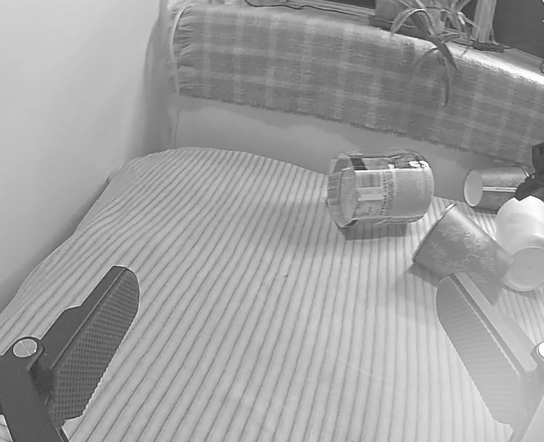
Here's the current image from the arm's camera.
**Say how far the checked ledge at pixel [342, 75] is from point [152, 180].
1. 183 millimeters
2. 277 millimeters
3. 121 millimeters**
2. 277 millimeters

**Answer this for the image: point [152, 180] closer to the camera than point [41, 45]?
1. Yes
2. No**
2. No

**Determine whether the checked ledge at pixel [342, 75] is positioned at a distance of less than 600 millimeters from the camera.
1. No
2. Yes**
2. Yes

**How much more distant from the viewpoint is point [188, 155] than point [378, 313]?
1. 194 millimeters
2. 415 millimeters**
1. 194 millimeters

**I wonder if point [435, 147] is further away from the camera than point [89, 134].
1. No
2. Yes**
2. Yes

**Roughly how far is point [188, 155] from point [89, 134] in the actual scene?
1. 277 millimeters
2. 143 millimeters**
2. 143 millimeters

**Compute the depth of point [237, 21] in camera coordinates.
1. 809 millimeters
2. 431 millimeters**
2. 431 millimeters

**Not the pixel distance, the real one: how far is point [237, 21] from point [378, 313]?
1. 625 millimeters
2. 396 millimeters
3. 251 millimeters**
2. 396 millimeters

